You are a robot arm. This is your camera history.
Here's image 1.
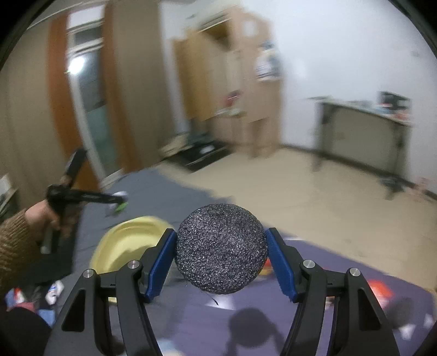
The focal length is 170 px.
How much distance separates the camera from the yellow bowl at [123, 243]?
Roughly 45 cm from the viewpoint.
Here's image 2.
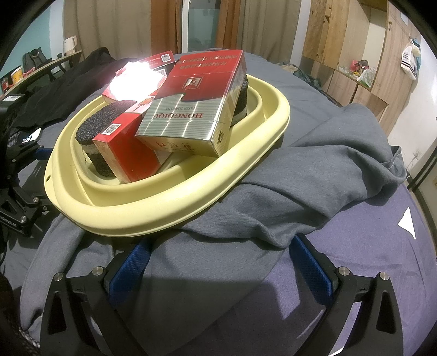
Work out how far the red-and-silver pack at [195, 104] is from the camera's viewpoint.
Looks like 9 cm.
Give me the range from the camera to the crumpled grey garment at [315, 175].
It's about 10 cm away.
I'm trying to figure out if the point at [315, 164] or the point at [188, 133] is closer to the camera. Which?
The point at [188, 133], it seems.
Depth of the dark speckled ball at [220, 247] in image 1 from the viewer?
11 cm or so.
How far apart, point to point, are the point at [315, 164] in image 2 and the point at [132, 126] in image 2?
I'd say 13 cm.
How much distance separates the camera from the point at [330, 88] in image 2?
125 cm.
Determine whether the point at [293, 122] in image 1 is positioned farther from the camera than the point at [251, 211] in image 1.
Yes.
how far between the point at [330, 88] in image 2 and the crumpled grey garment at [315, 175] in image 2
Looks like 190 cm.
